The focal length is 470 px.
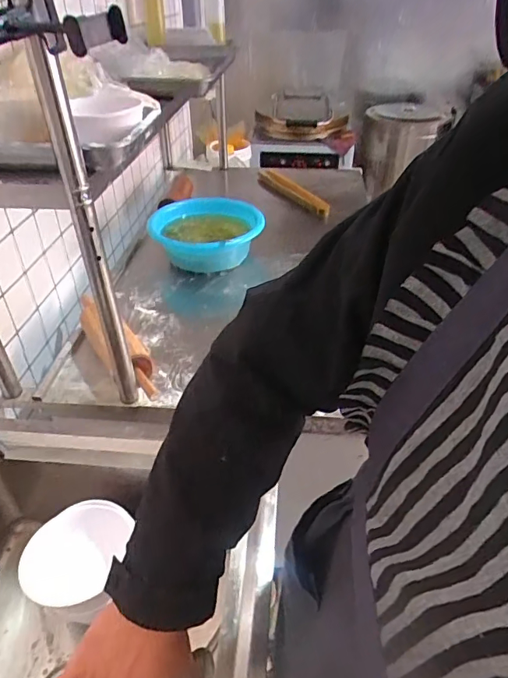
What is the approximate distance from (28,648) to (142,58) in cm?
143.3

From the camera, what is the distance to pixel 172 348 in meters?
1.105

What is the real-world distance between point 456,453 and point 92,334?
3.407 feet

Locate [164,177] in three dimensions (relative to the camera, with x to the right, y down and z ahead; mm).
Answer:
(-442, -794, 2305)

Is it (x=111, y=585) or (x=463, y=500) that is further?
(x=111, y=585)

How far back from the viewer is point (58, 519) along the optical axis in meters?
0.686

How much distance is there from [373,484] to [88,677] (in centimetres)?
30.9

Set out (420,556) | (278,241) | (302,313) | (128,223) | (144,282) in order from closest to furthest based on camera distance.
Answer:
1. (420,556)
2. (302,313)
3. (144,282)
4. (128,223)
5. (278,241)

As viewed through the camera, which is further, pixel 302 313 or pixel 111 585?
pixel 111 585

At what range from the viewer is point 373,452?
0.327 metres

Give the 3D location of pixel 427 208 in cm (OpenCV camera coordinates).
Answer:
(10.0, -7.5, 27.0)

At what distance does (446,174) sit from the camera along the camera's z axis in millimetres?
265

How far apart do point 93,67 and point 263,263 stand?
2.171 feet

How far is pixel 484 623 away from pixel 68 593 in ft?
1.856

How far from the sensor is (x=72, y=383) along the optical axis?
1.007m

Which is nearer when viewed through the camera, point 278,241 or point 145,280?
point 145,280

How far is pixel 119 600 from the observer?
407 millimetres

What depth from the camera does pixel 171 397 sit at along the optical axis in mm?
988

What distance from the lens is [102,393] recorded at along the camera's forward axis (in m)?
0.983

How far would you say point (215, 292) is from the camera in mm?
1338

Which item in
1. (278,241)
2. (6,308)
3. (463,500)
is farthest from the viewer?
(278,241)

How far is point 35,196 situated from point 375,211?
1.882 ft

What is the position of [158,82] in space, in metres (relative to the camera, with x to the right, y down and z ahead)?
(-0.235, -0.630, 1.154)
